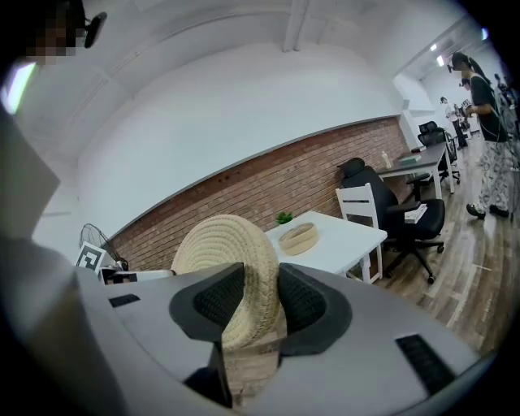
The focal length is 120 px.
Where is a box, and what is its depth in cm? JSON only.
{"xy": [298, 237], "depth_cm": 57.2}
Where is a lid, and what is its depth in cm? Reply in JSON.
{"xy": [223, 252], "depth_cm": 13.5}
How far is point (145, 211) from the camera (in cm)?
98.0
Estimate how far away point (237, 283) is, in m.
0.098
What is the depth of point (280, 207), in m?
1.191
